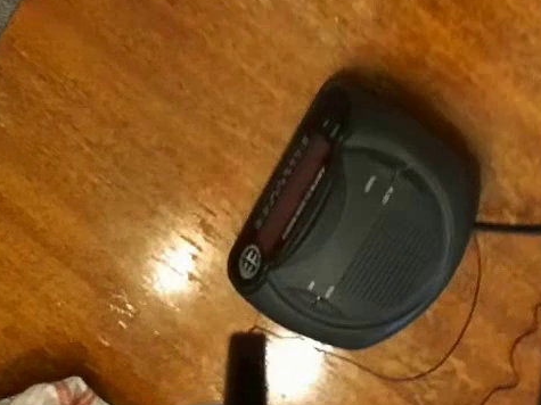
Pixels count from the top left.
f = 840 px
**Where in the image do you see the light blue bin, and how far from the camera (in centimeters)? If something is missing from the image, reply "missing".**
missing

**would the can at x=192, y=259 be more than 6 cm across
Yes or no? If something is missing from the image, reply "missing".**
missing

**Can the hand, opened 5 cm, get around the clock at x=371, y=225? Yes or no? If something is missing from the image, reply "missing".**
no

